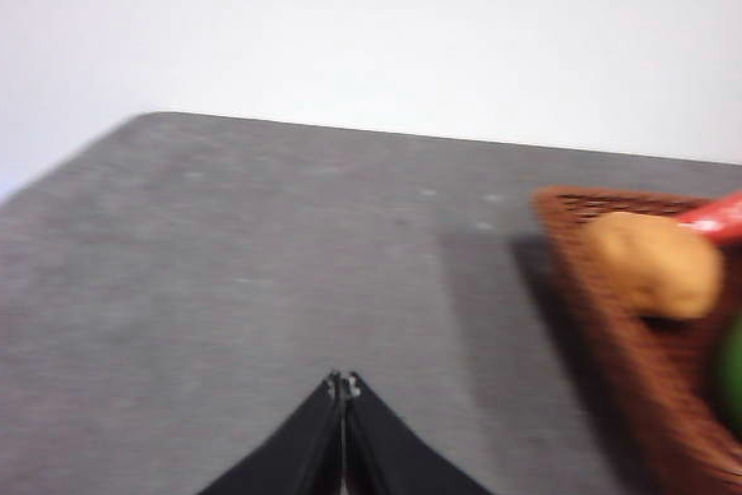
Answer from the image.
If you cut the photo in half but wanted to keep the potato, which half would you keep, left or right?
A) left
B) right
B
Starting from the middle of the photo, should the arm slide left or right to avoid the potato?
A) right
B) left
B
